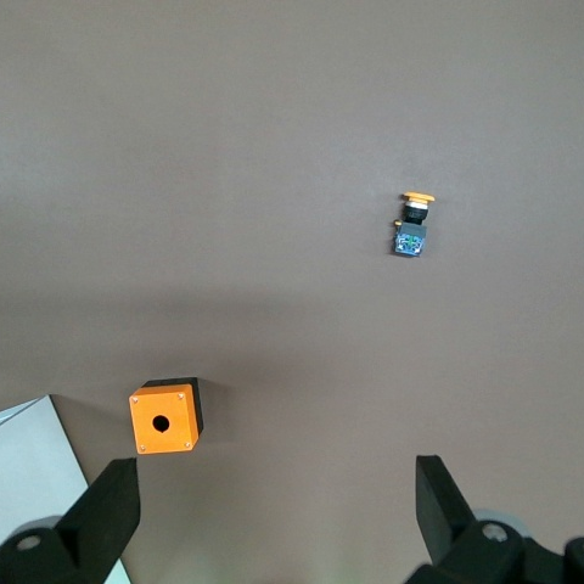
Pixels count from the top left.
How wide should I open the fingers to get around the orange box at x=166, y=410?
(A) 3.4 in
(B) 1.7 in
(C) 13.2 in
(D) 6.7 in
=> (A)
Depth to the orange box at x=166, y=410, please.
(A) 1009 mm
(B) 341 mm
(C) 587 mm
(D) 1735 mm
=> (C)
